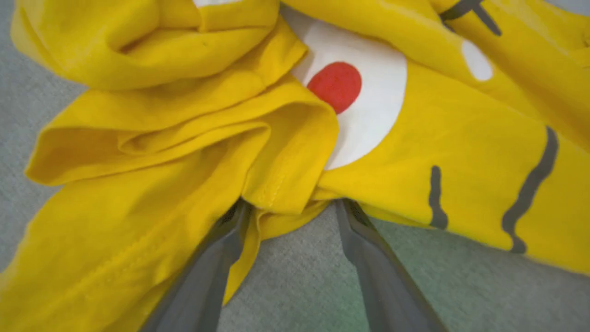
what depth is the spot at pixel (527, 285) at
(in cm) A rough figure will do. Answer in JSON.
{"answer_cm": 9}
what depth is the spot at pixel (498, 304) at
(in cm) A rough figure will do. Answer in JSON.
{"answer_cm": 9}
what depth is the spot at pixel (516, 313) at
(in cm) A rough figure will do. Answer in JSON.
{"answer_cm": 9}
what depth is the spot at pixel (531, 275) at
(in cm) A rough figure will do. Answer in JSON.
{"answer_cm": 9}
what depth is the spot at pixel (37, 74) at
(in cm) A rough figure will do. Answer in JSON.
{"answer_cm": 10}
